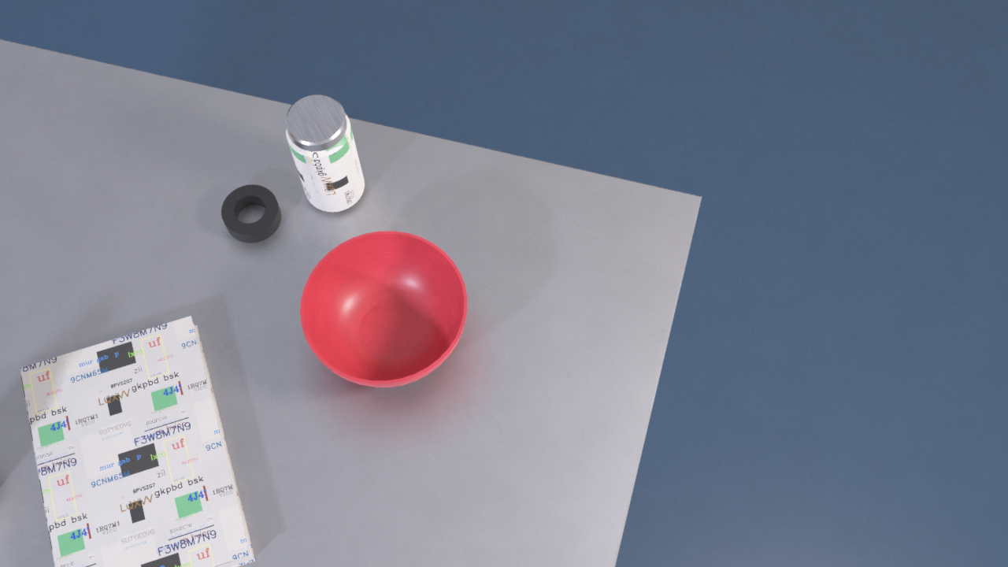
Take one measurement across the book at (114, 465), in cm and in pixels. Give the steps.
True size ≈ 17.2 cm
Edge pixels: (40, 484), (225, 438)
Apparent size = sqrt((225 - 40)^2 + (484 - 438)^2) = 191 px
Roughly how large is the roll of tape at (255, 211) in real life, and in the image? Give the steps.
True size ≈ 5.7 cm
Edge pixels: (226, 226), (276, 201)
Apparent size = sqrt((276 - 226)^2 + (226 - 201)^2) = 56 px
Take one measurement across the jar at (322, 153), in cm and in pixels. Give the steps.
True size ≈ 6.0 cm
Edge pixels: (295, 162), (354, 143)
Apparent size = sqrt((354 - 295)^2 + (162 - 143)^2) = 62 px
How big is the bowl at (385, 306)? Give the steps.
True size ≈ 15.5 cm
Edge pixels: (326, 366), (442, 250)
Apparent size = sqrt((442 - 326)^2 + (366 - 250)^2) = 164 px
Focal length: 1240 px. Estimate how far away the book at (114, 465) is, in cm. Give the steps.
Distance from the camera = focal length * true size / apparent size = 1240 * 17.2 / 191 = 111.7 cm
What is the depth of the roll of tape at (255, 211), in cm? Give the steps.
Distance from the camera = focal length * true size / apparent size = 1240 * 5.7 / 56 = 126.2 cm
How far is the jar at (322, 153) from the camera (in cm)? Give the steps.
Distance from the camera = focal length * true size / apparent size = 1240 * 6.0 / 62 = 120.0 cm
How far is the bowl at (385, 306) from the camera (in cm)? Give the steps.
Distance from the camera = focal length * true size / apparent size = 1240 * 15.5 / 164 = 117.2 cm
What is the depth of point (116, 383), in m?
1.18
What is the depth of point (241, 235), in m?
1.25
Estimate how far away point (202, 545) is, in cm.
110.9
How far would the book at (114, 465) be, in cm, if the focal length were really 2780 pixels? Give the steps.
Distance from the camera = focal length * true size / apparent size = 2780 * 17.2 / 191 = 250.3 cm
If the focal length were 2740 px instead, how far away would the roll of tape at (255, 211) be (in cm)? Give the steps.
Distance from the camera = focal length * true size / apparent size = 2740 * 5.7 / 56 = 278.9 cm
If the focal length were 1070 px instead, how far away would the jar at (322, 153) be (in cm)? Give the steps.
Distance from the camera = focal length * true size / apparent size = 1070 * 6.0 / 62 = 103.5 cm
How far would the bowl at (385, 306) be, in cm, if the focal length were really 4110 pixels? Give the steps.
Distance from the camera = focal length * true size / apparent size = 4110 * 15.5 / 164 = 388.4 cm
